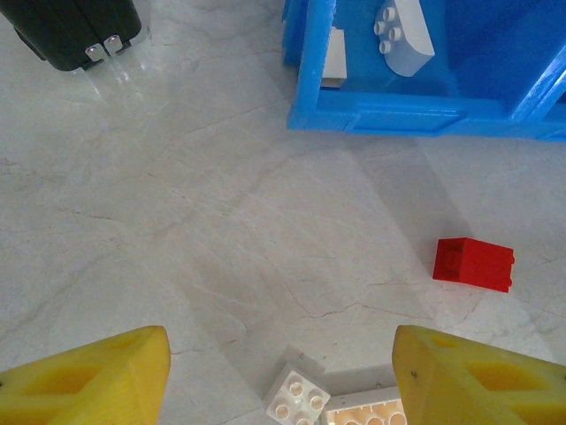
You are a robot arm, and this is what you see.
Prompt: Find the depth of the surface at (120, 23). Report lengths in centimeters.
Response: Around 21.4 cm.

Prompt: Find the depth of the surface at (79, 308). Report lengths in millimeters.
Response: Around 229 mm.

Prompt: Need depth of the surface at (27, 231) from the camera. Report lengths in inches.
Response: Around 9.0 in.

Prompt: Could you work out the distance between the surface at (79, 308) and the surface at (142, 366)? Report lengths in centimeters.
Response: Around 18.6 cm.

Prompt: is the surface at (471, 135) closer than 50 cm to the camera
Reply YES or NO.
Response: YES.

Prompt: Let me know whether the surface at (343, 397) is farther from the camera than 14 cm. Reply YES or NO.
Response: YES.

